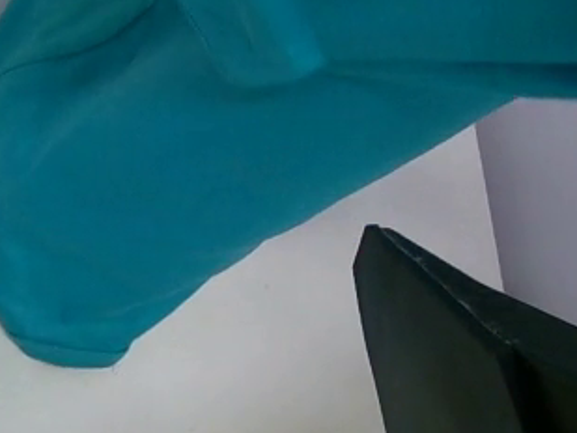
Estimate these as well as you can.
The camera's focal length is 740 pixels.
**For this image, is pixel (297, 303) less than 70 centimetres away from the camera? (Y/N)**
Y

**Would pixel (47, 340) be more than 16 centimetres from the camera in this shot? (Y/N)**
Y

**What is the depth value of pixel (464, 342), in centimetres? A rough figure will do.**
Approx. 10 centimetres

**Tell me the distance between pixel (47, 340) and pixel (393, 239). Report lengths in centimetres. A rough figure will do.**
Approx. 28 centimetres

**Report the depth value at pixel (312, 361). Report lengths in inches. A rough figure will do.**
Approx. 22 inches

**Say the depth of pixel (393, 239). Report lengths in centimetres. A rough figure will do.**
Approx. 14 centimetres

